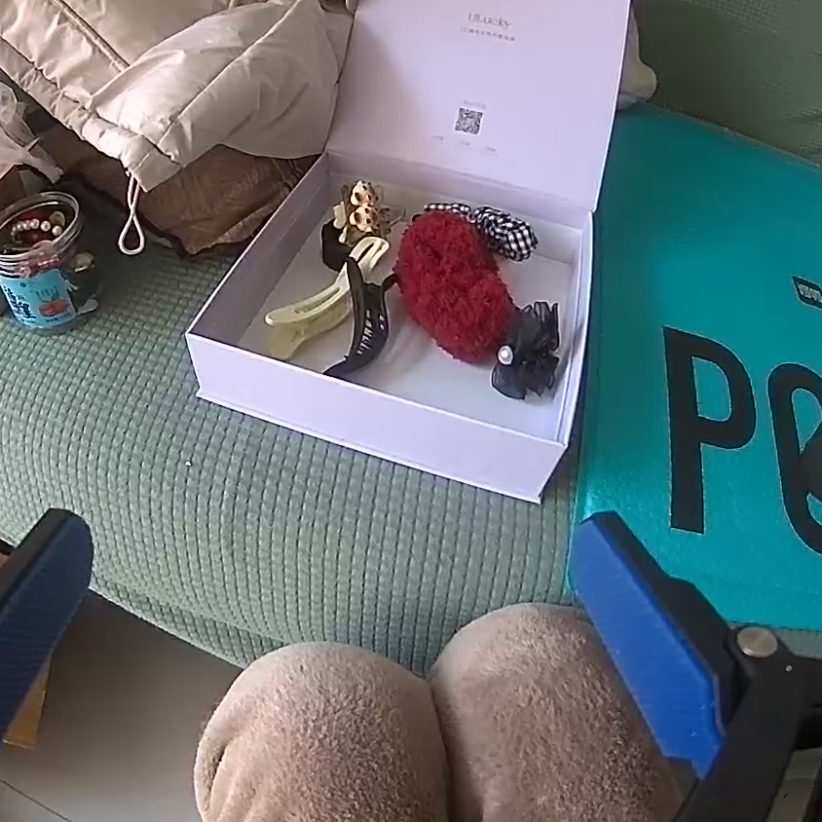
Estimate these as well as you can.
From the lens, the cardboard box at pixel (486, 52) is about 43cm away.
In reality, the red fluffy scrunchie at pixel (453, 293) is 7cm wide.
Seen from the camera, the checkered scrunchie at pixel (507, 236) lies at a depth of 41cm.
